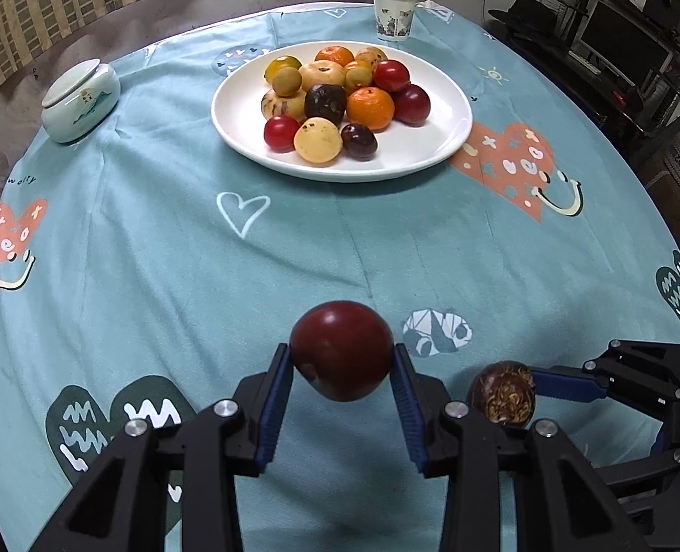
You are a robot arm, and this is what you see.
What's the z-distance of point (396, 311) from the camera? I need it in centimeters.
19.8 cm
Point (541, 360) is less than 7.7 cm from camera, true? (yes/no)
no
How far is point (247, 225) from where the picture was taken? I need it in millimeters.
215 mm
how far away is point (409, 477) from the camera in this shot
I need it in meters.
0.150 m
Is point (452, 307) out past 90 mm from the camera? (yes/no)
yes
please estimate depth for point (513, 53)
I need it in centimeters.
37.1 cm
